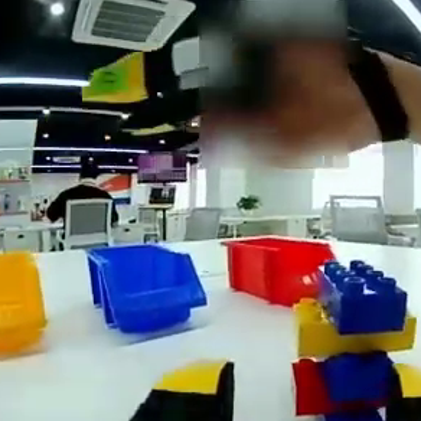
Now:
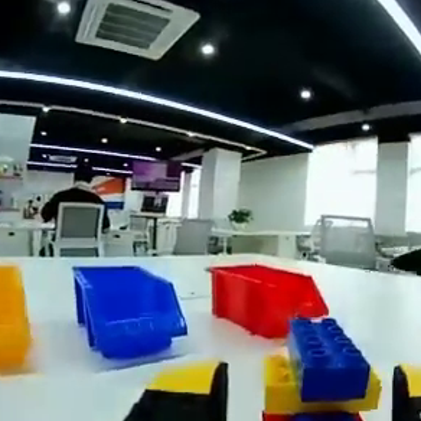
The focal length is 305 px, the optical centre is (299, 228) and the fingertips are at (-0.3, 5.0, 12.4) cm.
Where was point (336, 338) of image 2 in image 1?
[368, 271]
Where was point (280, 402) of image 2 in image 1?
[314, 344]
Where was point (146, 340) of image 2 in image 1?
[165, 314]
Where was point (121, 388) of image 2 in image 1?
[142, 361]
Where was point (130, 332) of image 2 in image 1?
[149, 305]
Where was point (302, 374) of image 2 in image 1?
[336, 306]
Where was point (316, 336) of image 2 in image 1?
[348, 271]
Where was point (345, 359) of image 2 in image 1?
[380, 286]
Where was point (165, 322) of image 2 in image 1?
[183, 294]
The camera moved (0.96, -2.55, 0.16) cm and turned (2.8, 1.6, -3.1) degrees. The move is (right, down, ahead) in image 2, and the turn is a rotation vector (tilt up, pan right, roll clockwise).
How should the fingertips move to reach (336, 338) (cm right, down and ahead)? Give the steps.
Match in image 1: (368, 271)
Lens distortion: small
With the camera's turn undone = (368, 271) rotated by (-2.8, -1.6, 3.1) degrees = (357, 289)
Parallax in y = 289 - 338 = -49 px
Pixels from centre = 289 - 228 = 61 px
Depth = (focal length × move down - pixels from centre × move ahead) / parallax = (305 × (-2.55) - 61 × 0.16) / (-49) = (-777.75 - 9.76) / (-49) = -787.51 / (-49) = 16.1 cm
Right of the camera ≈ 2.1 cm
Down from the camera ≈ 6.1 cm
Offset = (right, down, depth) - fingertips = (2.1, 6.1, 16.1) - (-0.3, 5.0, 12.4) = (2.4, 1.1, 3.7) cm
If I closed now, would that point be between the fingertips? no
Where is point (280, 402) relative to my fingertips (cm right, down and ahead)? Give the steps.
Match in image 1: (314, 344)
Lens distortion: too large to triangulate
Estimated depth ≈ 13.9 cm
Right of the camera ≈ -1.0 cm
Down from the camera ≈ 9.0 cm
Offset = (right, down, depth) - fingertips = (-1.0, 9.0, 13.9) - (-0.3, 5.0, 12.4) = (-0.7, 4.0, 1.5) cm
If I closed now, would that point be between the fingertips? no
